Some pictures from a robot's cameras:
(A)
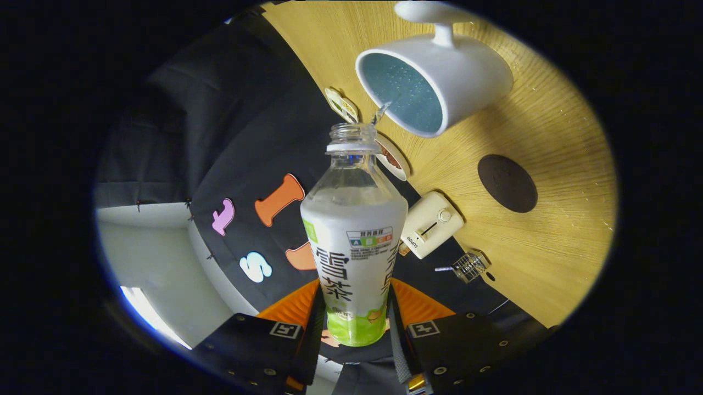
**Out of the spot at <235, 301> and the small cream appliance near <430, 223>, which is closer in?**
Out of the spot at <235, 301> and the small cream appliance near <430, 223>, closest to the camera is the small cream appliance near <430, 223>.

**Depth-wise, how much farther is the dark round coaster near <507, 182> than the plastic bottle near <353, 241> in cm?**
The dark round coaster near <507, 182> sits deeper in the scene than the plastic bottle near <353, 241>, by 8.3 cm.

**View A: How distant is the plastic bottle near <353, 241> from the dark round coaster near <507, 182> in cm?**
In the real scene, the dark round coaster near <507, 182> and the plastic bottle near <353, 241> are separated by 21.1 cm, point to point.

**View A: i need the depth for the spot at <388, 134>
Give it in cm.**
The estimated depth of the spot at <388, 134> from the camera is 41.4 cm.

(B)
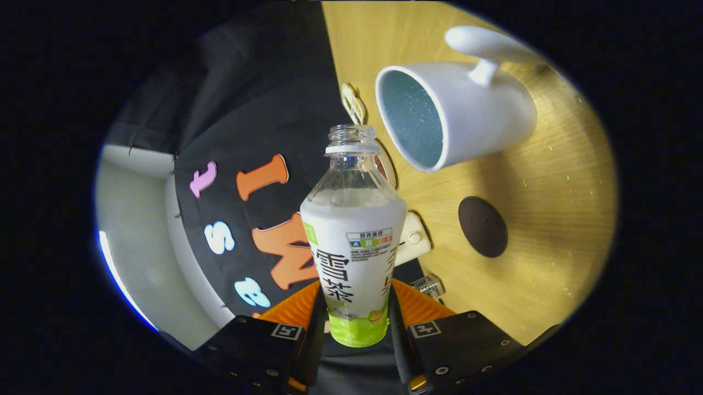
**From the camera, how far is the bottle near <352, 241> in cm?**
Measured from the camera, the bottle near <352, 241> is 7.9 cm away.

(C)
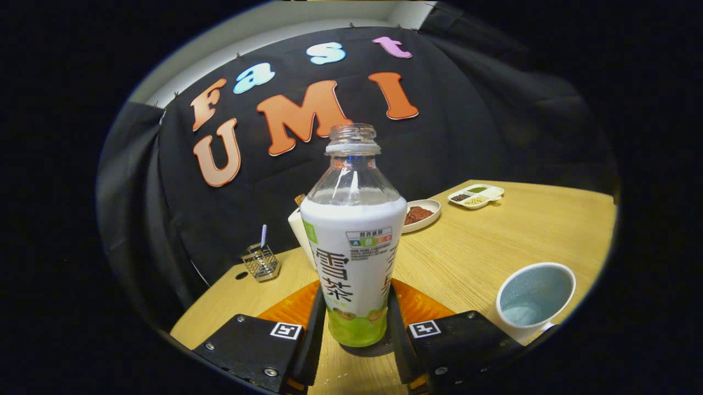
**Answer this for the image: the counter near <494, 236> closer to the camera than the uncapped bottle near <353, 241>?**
no

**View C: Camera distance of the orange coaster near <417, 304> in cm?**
The estimated depth of the orange coaster near <417, 304> from the camera is 9.5 cm.

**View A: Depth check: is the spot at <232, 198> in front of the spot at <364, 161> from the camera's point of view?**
no

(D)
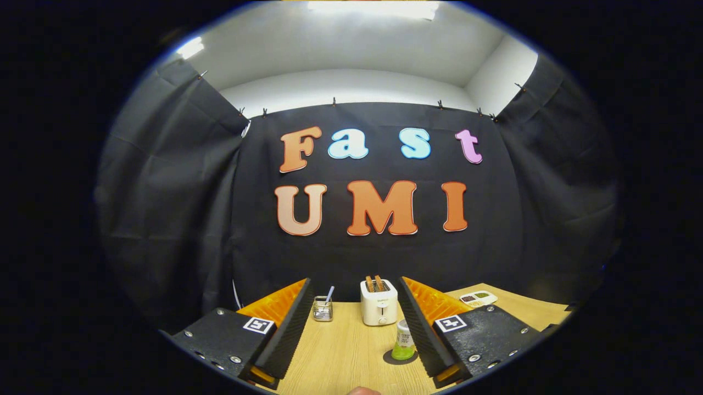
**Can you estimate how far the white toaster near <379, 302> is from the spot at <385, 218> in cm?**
The white toaster near <379, 302> lies at a distance from the spot at <385, 218> of about 47.1 cm.

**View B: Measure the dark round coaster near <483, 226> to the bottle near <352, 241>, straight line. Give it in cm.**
In the real scene, the dark round coaster near <483, 226> and the bottle near <352, 241> are separated by 18.7 cm, point to point.

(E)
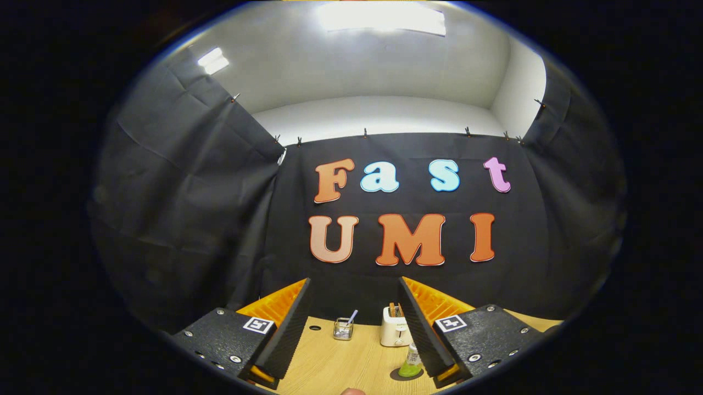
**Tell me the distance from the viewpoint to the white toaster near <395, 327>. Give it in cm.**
From the viewpoint of this photo, the white toaster near <395, 327> is 43.4 cm away.

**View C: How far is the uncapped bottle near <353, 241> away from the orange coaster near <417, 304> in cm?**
From the uncapped bottle near <353, 241> to the orange coaster near <417, 304> it is 7.2 cm.

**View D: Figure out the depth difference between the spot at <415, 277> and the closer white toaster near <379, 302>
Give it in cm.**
With the white toaster near <379, 302> set to zero depth, the spot at <415, 277> sits at 30.8 cm.

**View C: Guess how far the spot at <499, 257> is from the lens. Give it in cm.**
The distance from the camera to the spot at <499, 257> is 19.0 cm.

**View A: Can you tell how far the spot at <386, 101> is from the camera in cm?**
The estimated depth of the spot at <386, 101> from the camera is 10.8 cm.

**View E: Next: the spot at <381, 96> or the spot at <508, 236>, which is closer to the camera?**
Looking at the spot at <381, 96> and the spot at <508, 236>, the camera sits closer to the spot at <508, 236>.

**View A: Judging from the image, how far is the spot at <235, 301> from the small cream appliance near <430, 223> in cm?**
Between the spot at <235, 301> and the small cream appliance near <430, 223>, the distance is 235.5 cm.

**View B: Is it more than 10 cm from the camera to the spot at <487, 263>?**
yes

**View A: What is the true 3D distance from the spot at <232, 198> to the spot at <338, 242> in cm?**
distance from the spot at <232, 198> to the spot at <338, 242> is roughly 112.7 cm

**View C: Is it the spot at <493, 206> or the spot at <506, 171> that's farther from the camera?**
Depth comparison of the spot at <493, 206> and the spot at <506, 171>: the farther is the spot at <506, 171>.

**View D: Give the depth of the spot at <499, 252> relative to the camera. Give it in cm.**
Measured from the camera, the spot at <499, 252> is 80.2 cm away.

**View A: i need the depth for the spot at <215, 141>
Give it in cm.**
The z-distance from the camera to the spot at <215, 141> is 93.0 cm.

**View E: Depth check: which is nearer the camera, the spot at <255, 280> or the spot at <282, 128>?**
Between the spot at <282, 128> and the spot at <255, 280>, the nearer to the camera turns out to be the spot at <255, 280>.

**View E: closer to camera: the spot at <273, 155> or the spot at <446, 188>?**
Weighing the spot at <273, 155> against the spot at <446, 188> for camera distance, the nearer is the spot at <446, 188>.

